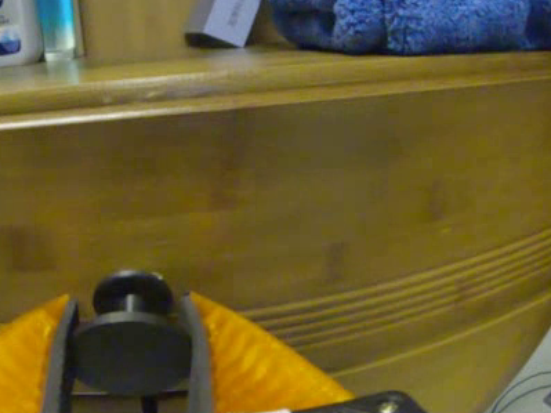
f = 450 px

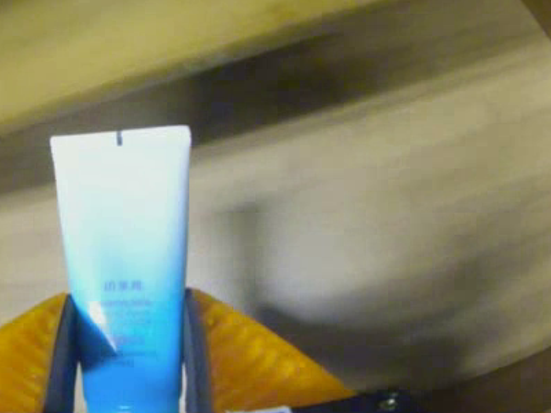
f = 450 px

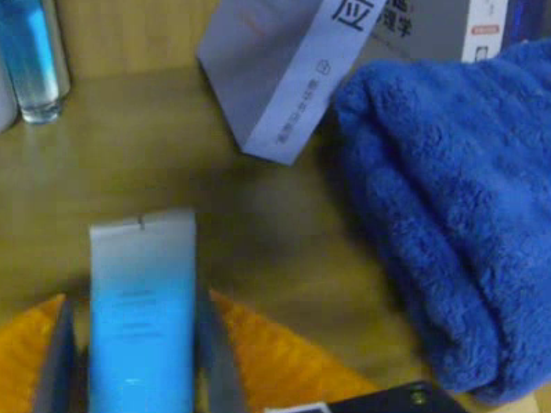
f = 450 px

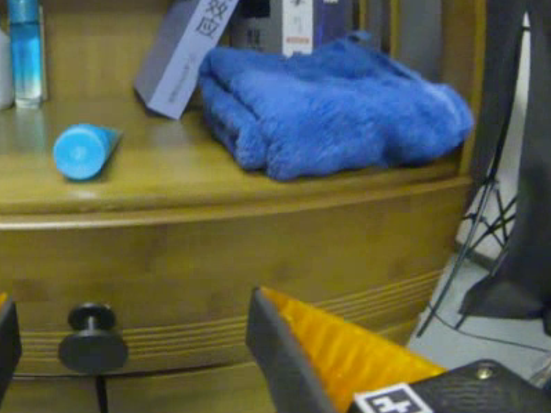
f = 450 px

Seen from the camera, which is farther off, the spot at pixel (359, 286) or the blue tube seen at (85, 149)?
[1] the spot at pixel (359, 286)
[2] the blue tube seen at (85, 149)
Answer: [1]
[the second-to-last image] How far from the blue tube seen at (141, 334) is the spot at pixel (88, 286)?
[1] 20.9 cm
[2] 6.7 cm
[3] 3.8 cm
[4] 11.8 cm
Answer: [2]
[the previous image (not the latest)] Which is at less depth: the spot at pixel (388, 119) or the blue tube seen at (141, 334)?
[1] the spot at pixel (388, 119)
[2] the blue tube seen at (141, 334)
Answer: [2]
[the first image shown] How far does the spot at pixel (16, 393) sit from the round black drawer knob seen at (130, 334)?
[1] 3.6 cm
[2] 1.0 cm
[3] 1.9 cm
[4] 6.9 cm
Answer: [1]
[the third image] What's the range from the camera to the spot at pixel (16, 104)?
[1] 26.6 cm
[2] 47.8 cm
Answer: [1]
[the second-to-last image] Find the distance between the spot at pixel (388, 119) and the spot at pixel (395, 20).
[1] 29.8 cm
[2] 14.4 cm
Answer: [2]
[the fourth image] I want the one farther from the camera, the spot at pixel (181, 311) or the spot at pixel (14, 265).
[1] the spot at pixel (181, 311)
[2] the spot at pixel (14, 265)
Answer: [1]
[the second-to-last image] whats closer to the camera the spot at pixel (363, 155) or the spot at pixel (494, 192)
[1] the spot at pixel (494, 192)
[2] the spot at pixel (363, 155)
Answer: [1]
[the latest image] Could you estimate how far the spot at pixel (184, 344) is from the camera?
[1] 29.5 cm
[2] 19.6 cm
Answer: [1]
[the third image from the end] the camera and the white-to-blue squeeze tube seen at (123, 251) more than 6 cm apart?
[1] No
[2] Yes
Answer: [2]
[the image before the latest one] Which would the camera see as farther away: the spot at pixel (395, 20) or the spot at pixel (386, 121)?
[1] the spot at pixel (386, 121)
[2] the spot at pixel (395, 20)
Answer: [2]
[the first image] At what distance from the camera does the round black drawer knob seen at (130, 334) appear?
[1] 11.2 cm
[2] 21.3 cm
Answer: [1]
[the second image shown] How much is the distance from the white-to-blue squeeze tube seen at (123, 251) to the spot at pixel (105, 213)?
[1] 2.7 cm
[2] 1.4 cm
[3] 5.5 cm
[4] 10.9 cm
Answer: [2]
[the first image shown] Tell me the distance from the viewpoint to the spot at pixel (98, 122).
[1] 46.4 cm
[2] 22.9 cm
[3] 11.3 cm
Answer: [3]
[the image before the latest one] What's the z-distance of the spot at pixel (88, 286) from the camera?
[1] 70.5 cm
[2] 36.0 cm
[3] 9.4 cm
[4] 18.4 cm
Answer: [4]
